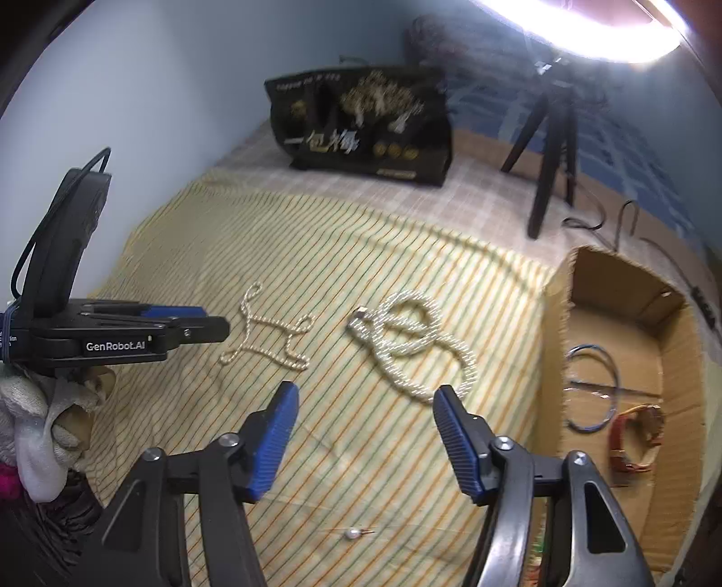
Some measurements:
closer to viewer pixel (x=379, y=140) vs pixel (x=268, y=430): pixel (x=268, y=430)
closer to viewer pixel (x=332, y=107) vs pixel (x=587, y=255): pixel (x=587, y=255)
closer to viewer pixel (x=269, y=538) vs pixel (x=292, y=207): pixel (x=269, y=538)
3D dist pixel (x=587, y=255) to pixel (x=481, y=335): 4.4 inches
